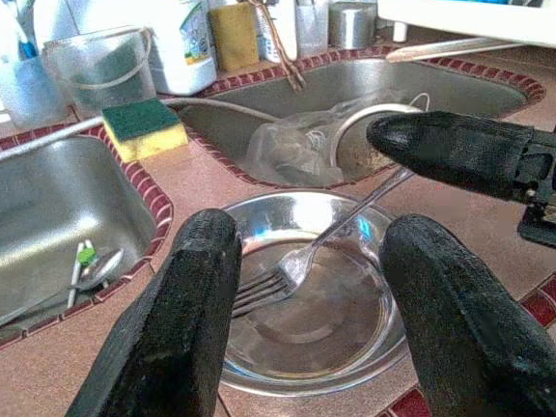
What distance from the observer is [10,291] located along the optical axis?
46.5cm

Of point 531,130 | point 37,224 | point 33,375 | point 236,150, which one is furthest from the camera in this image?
point 236,150

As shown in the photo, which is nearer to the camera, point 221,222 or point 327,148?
point 221,222

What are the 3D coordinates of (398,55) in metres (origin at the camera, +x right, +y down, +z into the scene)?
(0.184, -0.234, 0.585)

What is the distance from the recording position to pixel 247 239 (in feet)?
0.814

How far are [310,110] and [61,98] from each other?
0.368 m

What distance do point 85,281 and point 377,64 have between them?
551 mm

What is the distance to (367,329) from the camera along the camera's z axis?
0.663ft

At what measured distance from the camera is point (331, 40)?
2.217 feet

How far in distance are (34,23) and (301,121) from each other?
1.216 feet

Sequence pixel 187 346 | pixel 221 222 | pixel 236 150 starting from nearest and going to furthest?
pixel 187 346, pixel 221 222, pixel 236 150

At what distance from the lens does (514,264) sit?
0.228 m

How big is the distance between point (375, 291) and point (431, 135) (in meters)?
0.093

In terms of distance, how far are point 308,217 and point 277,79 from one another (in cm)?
40.5

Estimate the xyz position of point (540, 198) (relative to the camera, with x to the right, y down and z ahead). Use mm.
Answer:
(104, -4, 151)

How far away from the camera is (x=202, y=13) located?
50.6 centimetres

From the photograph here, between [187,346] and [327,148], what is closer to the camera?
[187,346]

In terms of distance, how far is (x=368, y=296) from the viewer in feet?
0.721

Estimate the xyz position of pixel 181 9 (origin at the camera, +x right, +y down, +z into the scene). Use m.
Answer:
(-0.118, -0.245, 0.472)

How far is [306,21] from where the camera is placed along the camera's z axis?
613 millimetres

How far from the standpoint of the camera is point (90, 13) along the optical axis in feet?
1.653

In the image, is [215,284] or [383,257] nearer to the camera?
[215,284]

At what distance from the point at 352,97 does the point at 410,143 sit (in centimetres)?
52.0
